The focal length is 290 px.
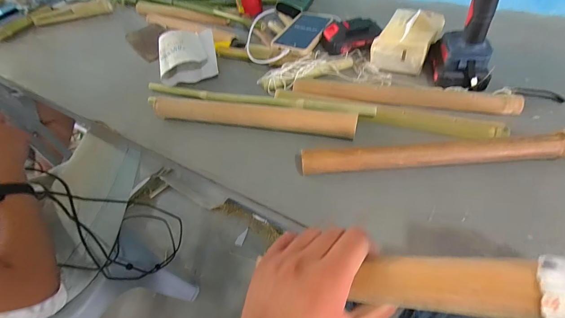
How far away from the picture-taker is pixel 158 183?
1375mm

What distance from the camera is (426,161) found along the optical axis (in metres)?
0.357

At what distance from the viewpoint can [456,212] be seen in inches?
13.03

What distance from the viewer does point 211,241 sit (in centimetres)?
124.7

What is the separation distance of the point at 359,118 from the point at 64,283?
0.704 m

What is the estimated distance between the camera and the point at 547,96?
438 millimetres

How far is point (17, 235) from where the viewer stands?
1.707ft

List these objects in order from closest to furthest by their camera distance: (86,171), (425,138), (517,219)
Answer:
(517,219), (425,138), (86,171)

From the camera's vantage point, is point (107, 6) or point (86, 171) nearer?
point (86, 171)

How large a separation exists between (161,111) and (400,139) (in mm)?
385

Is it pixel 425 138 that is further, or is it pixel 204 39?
pixel 204 39

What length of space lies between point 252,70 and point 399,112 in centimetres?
30.5

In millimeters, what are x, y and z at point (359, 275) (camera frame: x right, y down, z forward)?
(57, 86, 212)

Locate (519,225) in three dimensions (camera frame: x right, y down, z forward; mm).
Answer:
(257, 72, 313)

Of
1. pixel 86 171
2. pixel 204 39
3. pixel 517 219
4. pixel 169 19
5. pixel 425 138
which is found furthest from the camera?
pixel 169 19

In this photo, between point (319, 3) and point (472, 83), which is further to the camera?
point (319, 3)

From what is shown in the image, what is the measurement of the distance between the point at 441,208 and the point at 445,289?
18.4 centimetres

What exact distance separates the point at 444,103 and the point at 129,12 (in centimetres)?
88.0

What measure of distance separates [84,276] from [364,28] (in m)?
0.831

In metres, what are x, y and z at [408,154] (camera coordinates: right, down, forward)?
(0.158, -0.006, 0.361)

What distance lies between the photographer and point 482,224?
1.048 feet

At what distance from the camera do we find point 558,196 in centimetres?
32.8

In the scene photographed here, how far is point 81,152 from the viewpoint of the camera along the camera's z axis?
0.676 metres
